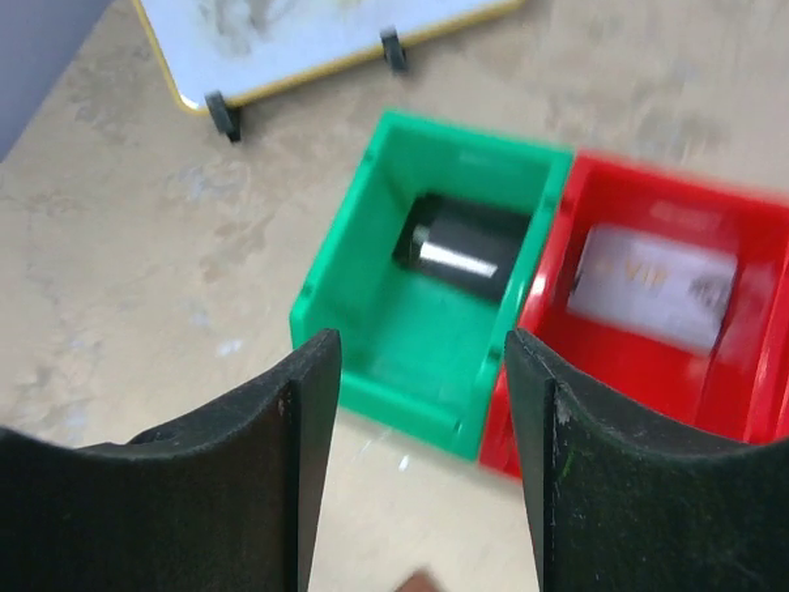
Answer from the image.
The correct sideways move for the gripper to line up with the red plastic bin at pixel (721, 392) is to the right.
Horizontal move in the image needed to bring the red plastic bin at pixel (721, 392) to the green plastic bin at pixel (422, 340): left.
